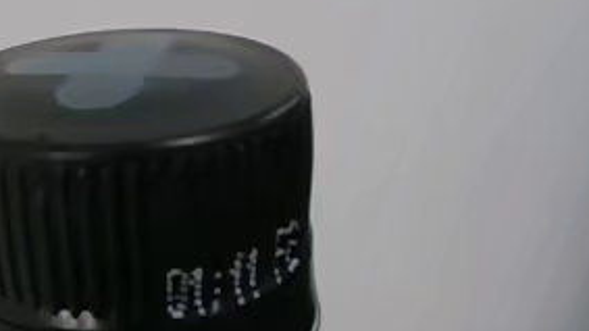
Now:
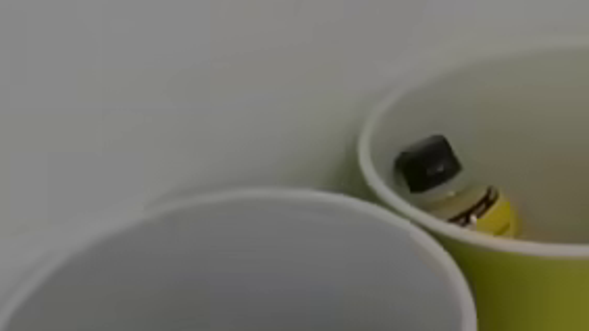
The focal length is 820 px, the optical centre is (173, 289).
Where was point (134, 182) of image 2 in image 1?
out of view
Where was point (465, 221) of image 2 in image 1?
out of view
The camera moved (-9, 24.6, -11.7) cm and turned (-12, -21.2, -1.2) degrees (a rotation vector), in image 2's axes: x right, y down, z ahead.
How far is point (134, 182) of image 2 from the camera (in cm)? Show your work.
Match in image 1: out of view, so can't triangulate
Estimated depth ≈ 42.5 cm
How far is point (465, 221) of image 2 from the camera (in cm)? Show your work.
Match in image 1: out of view, so can't triangulate
Estimated depth ≈ 44.4 cm
